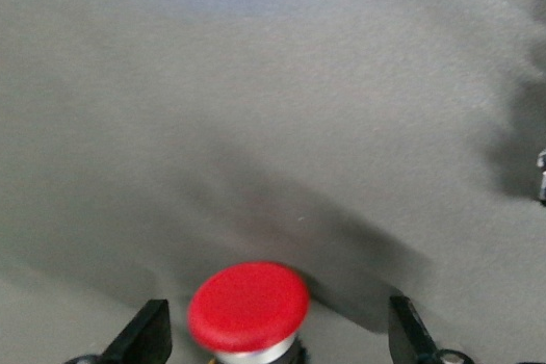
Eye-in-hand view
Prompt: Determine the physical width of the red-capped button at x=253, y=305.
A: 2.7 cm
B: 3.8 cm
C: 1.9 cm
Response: B

